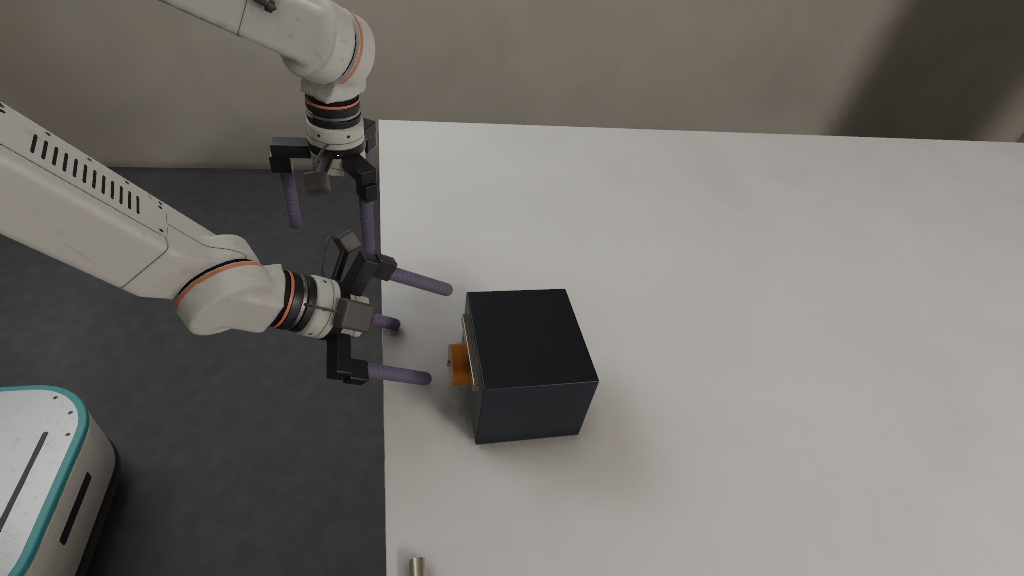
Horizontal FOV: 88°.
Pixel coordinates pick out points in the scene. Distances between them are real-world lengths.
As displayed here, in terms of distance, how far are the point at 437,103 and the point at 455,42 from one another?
0.256m

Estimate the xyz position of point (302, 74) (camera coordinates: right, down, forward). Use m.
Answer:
(-0.227, -0.231, 0.579)

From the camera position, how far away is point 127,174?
7.009ft

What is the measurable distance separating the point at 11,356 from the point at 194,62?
114.1cm

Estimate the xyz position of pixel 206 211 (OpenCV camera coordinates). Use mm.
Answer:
(-1160, -291, 2033)

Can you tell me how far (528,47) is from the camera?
2.138 m

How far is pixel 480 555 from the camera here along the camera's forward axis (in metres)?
0.545

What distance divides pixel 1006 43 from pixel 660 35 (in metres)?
1.769

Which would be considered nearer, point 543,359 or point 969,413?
point 543,359

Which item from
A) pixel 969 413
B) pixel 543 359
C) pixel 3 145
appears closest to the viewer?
pixel 3 145

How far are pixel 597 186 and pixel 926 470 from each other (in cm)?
70.5

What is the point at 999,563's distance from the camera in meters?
0.612

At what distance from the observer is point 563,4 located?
80.70 inches

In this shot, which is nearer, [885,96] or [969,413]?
[969,413]

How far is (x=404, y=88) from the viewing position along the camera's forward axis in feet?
7.084

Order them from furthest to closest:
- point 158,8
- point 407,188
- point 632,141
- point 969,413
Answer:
point 158,8, point 632,141, point 407,188, point 969,413

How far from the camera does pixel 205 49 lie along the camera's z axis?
6.334 feet

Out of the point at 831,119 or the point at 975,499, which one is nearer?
the point at 975,499

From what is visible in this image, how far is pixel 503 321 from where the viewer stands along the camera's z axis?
25.08 inches

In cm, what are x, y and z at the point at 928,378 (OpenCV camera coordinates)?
(63.6, 13.8, 81.8)

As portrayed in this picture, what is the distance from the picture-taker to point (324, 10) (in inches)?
22.03

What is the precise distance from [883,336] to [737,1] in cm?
181.3

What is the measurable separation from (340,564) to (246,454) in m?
0.384
